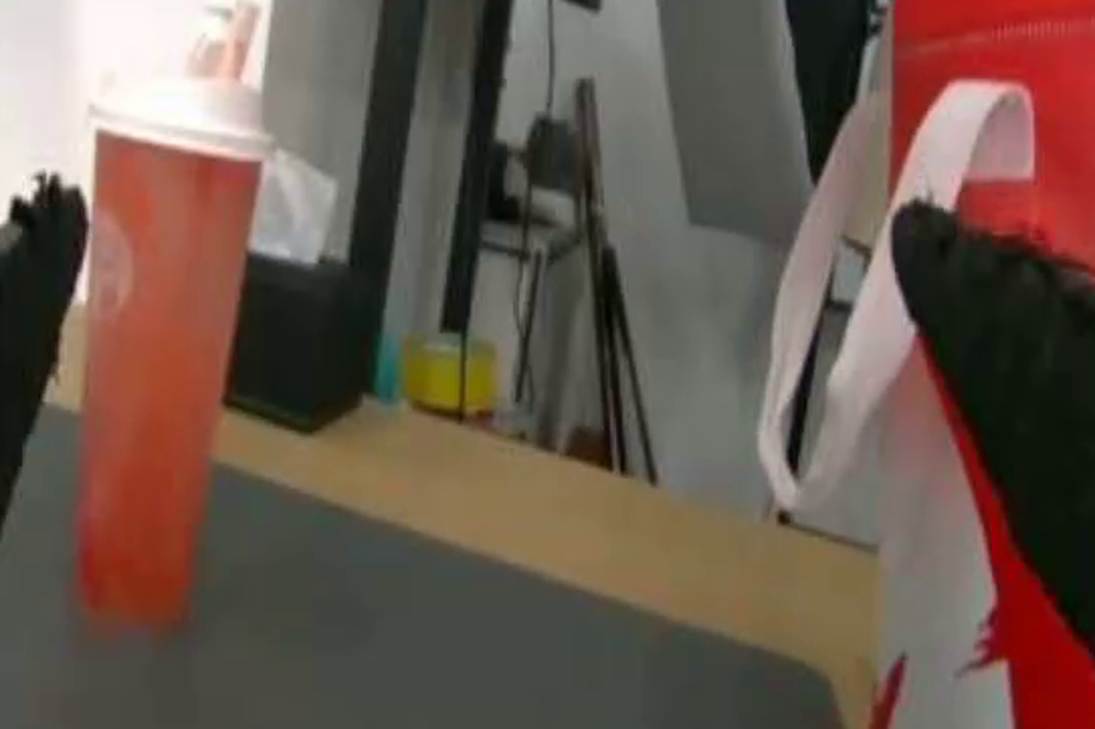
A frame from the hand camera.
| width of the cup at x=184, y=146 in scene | 6.4 centimeters |
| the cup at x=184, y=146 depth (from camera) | 42.5 centimeters |
